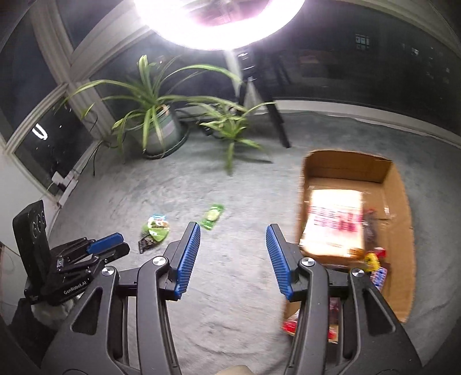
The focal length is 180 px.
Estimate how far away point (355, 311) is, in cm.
4.1
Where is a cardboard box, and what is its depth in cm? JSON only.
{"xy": [372, 175], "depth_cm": 24.1}
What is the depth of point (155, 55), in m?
0.399
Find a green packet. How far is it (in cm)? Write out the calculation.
Position in the image: (212, 216)
Edges: (204, 227), (220, 204)
Size in the image = √((220 - 204)² + (227 - 204)²) = 28 px
Real size ≈ 4.9 cm
Depth = focal length · real size / size in the image = 180 · 4.9 / 28 = 31.5 cm
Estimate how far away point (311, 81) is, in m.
0.370
